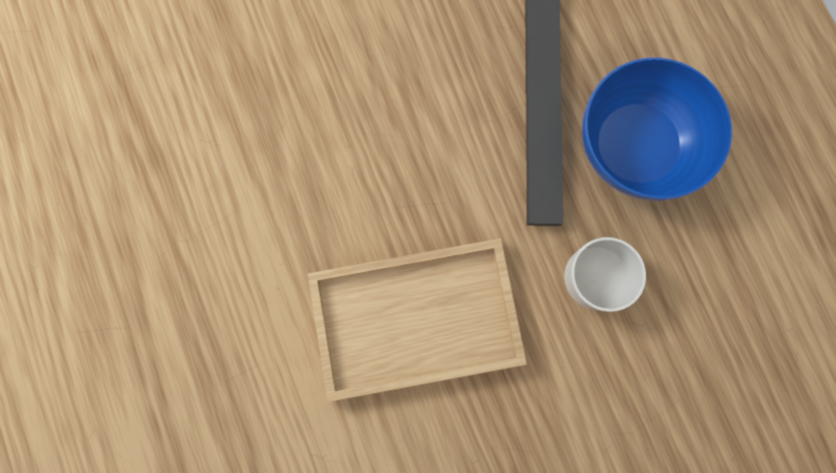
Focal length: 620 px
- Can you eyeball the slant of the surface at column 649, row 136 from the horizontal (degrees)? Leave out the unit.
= 0
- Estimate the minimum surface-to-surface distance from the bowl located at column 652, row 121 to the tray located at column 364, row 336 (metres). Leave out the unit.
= 0.080
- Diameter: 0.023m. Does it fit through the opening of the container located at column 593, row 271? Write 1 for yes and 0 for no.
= 1
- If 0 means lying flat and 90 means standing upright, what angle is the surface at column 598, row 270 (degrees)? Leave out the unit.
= 0
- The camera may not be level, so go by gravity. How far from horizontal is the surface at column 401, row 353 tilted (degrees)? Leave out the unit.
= 0
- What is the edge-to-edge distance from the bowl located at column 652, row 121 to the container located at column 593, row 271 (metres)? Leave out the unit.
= 0.031
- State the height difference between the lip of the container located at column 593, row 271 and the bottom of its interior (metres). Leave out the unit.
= 0.025
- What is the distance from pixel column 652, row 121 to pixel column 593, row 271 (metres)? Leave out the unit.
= 0.121
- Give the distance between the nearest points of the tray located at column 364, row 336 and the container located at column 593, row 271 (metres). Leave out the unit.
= 0.040
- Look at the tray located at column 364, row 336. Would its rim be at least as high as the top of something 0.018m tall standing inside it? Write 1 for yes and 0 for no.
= 0
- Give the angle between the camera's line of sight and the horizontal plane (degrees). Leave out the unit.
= 81
